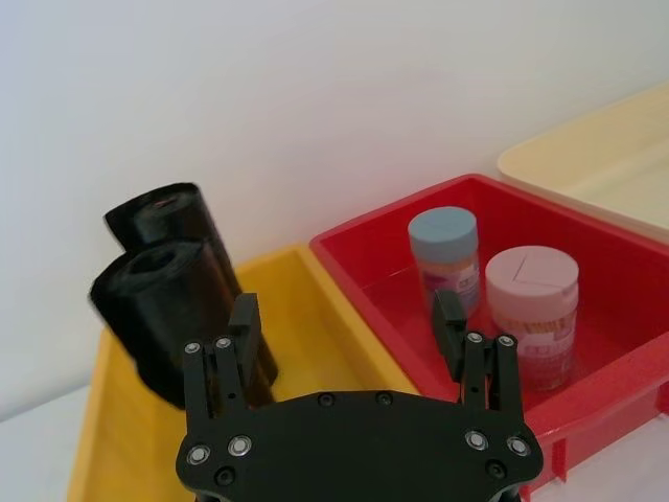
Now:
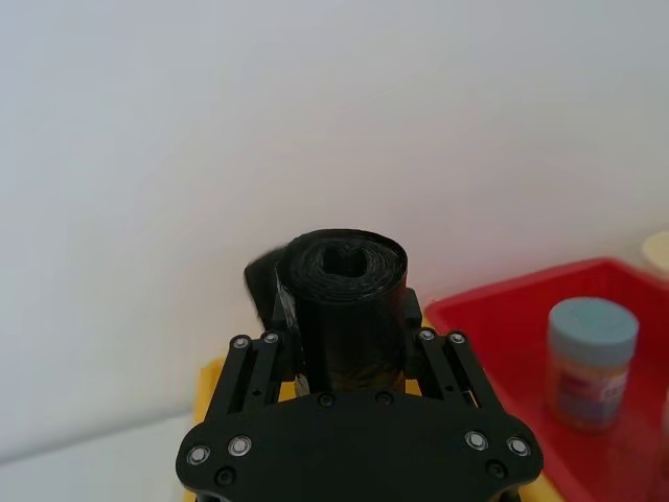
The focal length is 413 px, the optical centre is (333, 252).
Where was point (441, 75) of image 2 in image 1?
[286, 16]
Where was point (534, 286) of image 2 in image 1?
[408, 207]
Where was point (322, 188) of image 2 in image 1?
[191, 139]
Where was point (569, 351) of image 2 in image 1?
[423, 253]
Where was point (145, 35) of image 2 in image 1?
out of view
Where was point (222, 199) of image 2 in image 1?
[91, 161]
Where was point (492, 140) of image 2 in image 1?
[348, 75]
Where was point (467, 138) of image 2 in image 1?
[323, 75]
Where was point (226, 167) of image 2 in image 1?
[87, 128]
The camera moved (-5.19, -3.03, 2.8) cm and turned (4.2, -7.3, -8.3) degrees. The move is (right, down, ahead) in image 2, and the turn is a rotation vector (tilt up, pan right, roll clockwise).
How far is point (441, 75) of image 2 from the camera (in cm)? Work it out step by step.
In image 1: (286, 16)
Lens distortion: small
Without the rotation = (286, 16) rotated by (-4.2, 7.3, 8.3) degrees = (370, 54)
Shift in x = 370 − 441 = -71 px
Pixels from centre = 370 − 333 = 37 px
Depth = (focal length × move right − pixels from centre × move ahead) / shift = (413 × (-5.19) − 37 × 2.8) / (-71) = (-2143.47 − 103.6) / (-71) = -2247.07 / (-71) = 31.6 cm
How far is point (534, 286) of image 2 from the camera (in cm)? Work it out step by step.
In image 1: (408, 207)
Lens distortion: small
Without the rotation = (408, 207) rotated by (-4.2, 7.3, 8.3) degrees = (467, 252)
Shift in x = 467 − 534 = -67 px
Pixels from centre = 467 − 333 = 134 px
Depth = (focal length × move right − pixels from centre × move ahead) / shift = (413 × (-5.19) − 134 × 2.8) / (-67) = (-2143.47 − 375.2) / (-67) = -2518.67 / (-67) = 37.6 cm
